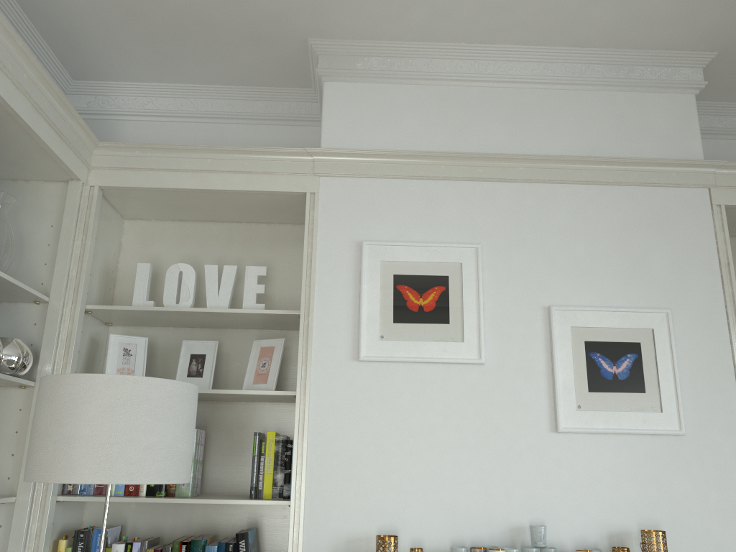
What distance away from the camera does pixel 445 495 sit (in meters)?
2.37

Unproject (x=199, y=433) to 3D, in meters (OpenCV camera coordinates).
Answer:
(-0.69, 0.64, 2.59)

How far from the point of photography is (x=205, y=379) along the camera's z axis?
8.72 feet

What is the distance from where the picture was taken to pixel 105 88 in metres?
3.20

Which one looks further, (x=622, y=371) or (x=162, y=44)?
(x=162, y=44)

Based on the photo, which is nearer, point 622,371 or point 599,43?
point 622,371

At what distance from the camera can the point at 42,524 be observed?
7.55ft

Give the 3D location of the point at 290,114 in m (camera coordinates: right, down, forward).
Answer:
(-0.39, -0.81, 3.21)

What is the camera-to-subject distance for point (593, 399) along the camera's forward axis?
2.47m

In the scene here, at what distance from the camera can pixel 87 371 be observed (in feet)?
8.77

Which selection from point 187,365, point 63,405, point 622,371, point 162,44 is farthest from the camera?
point 162,44

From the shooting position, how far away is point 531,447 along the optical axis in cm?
243

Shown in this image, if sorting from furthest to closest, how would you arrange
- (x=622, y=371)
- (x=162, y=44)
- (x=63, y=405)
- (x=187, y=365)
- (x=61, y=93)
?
1. (x=162, y=44)
2. (x=187, y=365)
3. (x=622, y=371)
4. (x=61, y=93)
5. (x=63, y=405)

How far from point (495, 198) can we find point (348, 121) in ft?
2.38

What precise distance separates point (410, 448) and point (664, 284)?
1.25 m

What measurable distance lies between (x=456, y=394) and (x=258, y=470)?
2.74 feet

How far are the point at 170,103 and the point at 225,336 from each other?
1.24 m

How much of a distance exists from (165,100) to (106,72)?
0.30 meters

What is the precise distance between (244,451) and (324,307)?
752 mm

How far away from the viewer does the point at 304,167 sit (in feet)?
8.93

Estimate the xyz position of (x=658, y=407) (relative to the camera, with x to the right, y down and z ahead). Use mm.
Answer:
(1123, 511, 2469)

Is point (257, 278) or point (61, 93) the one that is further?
point (257, 278)

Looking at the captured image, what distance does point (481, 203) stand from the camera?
271 cm
